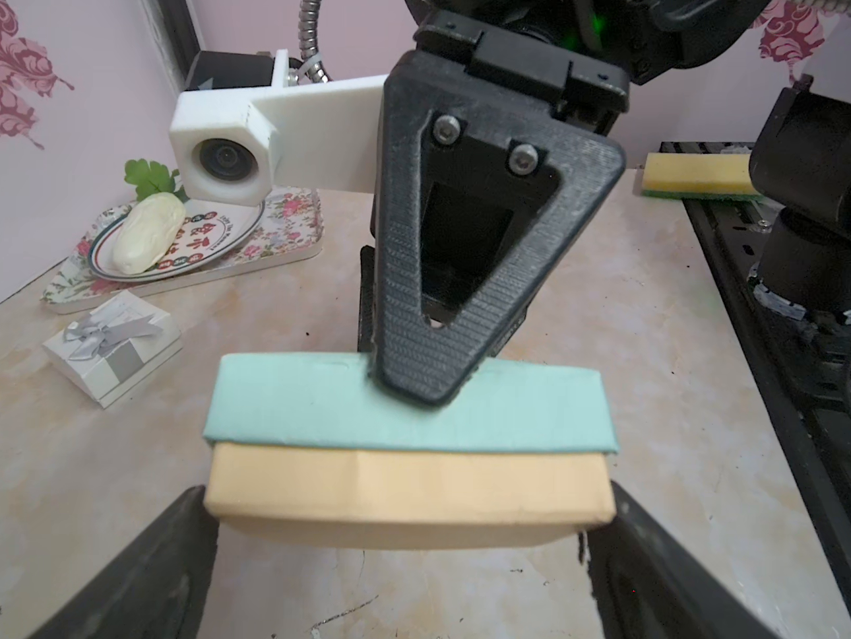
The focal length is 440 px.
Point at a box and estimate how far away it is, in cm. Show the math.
Position in the image: (113, 345)
Edge pixels: (90, 312), (142, 378)
Size in pixels = sqrt((142 - 90)**2 + (378 - 312)**2) = 84 px
Real size ~ 7.1 cm
Distance = focal length * real size / size in pixels = 440 * 7.1 / 84 = 37.2 cm
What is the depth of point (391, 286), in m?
0.092
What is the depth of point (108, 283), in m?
0.469
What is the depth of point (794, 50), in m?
0.527
